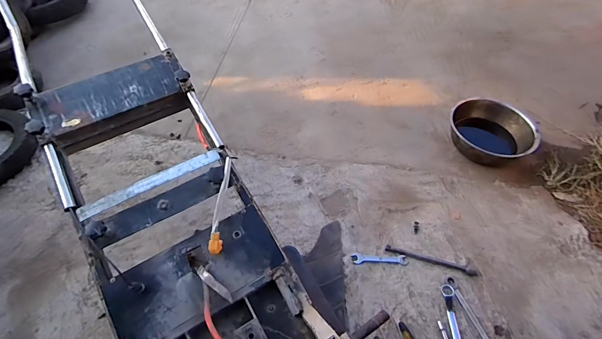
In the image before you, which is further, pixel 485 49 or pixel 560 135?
pixel 485 49

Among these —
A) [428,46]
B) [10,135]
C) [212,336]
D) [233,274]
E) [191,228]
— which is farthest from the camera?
[428,46]

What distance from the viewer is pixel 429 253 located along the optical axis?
3.001 ft

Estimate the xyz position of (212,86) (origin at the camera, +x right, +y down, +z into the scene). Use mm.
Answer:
(-368, -341, 1375)

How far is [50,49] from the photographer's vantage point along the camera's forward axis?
62.89 inches

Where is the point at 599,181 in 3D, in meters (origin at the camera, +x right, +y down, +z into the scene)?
(0.974, 0.039, 1.081)

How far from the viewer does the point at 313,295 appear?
751mm

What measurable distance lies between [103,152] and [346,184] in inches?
32.58

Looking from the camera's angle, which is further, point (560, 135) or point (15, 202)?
point (560, 135)

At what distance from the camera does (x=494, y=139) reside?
46.86 inches

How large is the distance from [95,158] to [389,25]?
52.19 inches

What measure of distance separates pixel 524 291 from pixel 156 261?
2.949 feet

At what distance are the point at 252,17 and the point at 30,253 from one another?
1.188 meters

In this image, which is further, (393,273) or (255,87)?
(255,87)

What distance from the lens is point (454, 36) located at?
5.043ft

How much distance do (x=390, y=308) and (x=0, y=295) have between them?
98.5 cm

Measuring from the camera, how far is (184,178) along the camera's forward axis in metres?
0.764

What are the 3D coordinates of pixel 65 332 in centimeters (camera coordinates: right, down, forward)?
(-57.0, 39.3, 80.2)

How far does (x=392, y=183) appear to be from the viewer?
3.458ft

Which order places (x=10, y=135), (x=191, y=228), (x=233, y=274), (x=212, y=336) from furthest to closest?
(x=10, y=135) > (x=191, y=228) > (x=233, y=274) > (x=212, y=336)

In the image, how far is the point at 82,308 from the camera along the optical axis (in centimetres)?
83.5

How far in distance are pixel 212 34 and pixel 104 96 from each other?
0.938 meters

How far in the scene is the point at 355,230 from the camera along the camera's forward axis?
3.091 ft
